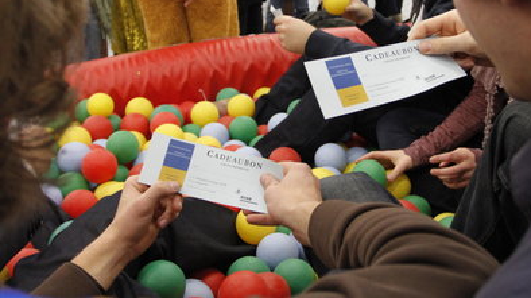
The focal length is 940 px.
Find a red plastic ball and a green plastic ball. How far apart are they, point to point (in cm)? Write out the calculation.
Red plastic ball: at (241, 287), depth ≈ 127.7 cm
Green plastic ball: at (163, 279), depth ≈ 128.3 cm
Difference across the image ≈ 10.7 cm
Depth difference = 128.3 − 127.7 = 0.6 cm
Distance = √(difference across the image² + depth difference²) = √(10.7² + 0.6²) = 10.7 cm
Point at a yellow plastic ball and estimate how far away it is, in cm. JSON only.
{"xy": [251, 231], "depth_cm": 143.7}
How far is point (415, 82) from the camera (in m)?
1.515
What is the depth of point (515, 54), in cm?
90.6
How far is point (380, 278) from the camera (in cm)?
89.1
